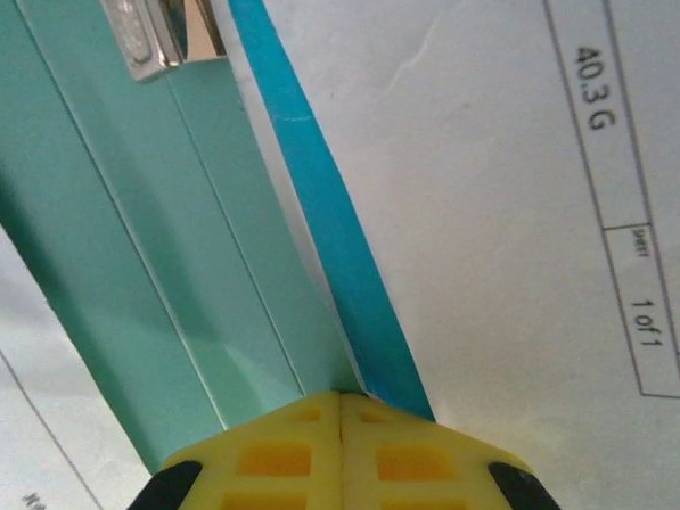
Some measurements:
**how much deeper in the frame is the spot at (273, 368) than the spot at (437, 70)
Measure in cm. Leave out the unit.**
4.5

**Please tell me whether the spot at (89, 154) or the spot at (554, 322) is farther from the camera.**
spot at (89, 154)

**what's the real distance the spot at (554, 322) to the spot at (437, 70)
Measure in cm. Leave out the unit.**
3.7

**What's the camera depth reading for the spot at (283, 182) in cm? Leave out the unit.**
7.4

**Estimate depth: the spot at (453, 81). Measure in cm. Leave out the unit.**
5.3

